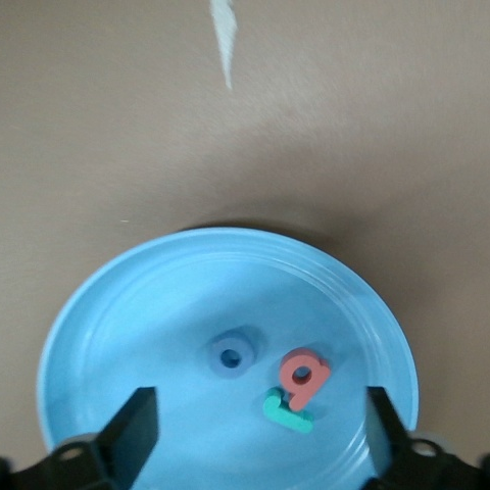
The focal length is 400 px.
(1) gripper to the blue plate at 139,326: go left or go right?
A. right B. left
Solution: B. left
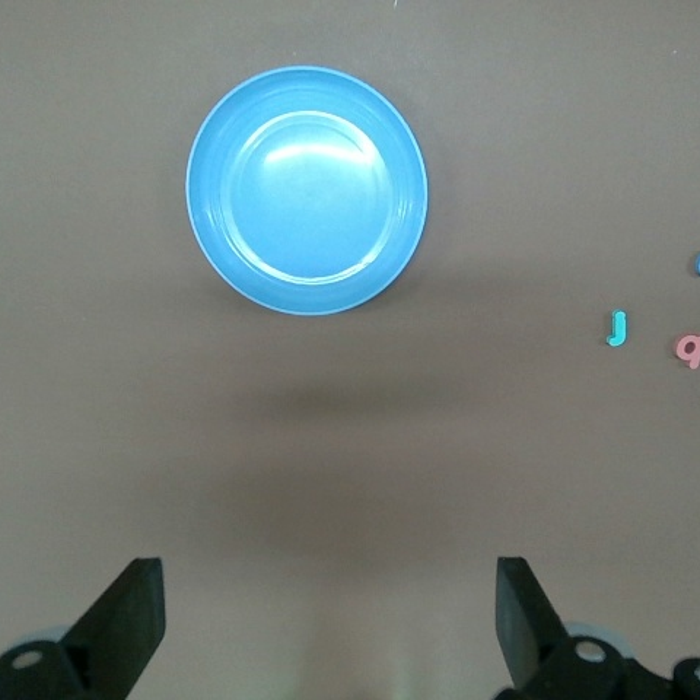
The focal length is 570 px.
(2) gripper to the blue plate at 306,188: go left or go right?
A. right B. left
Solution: B. left
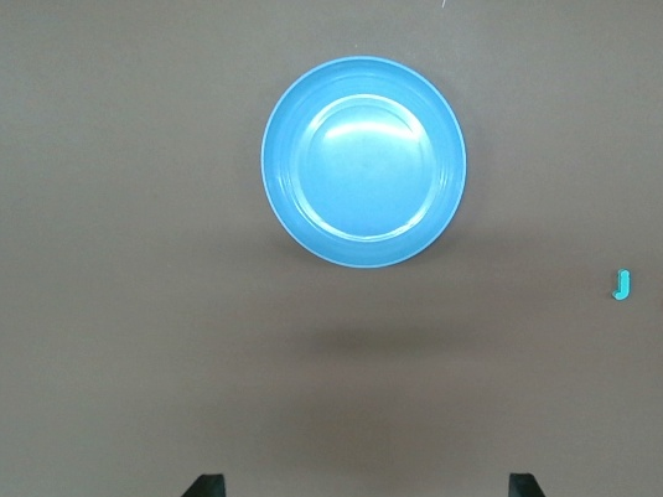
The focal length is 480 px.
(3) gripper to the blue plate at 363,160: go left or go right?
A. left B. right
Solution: A. left
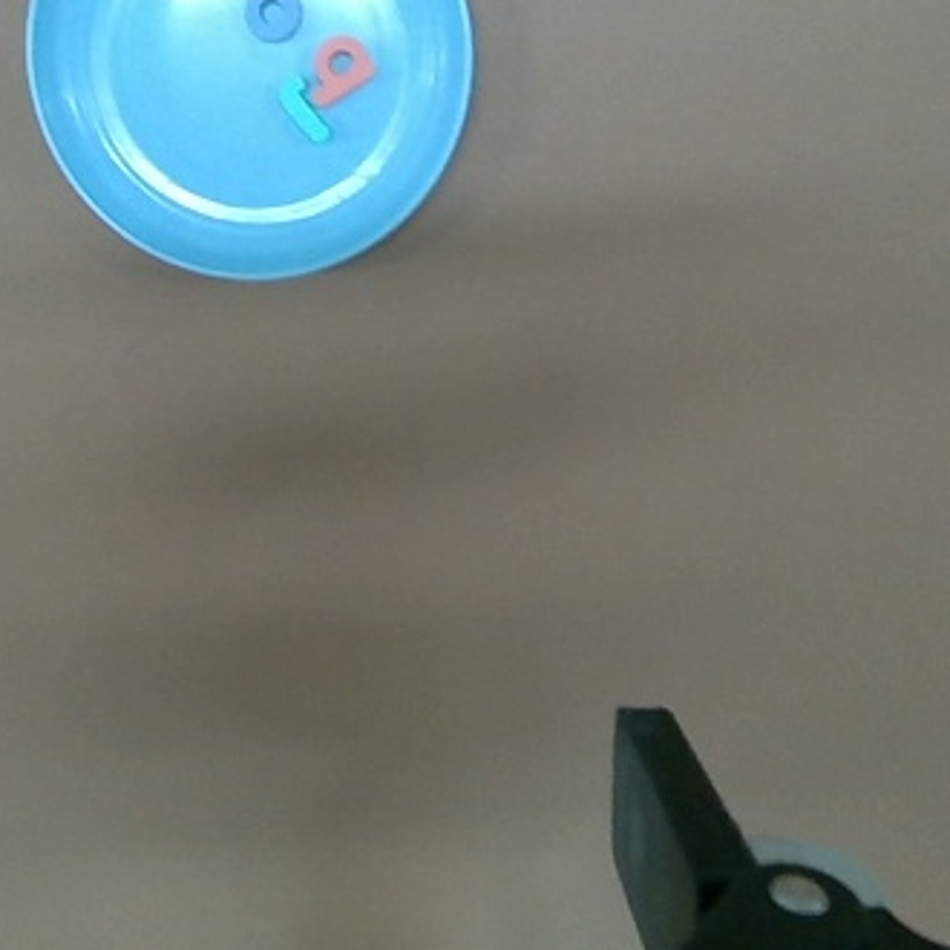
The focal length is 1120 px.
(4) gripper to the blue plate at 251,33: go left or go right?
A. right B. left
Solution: B. left
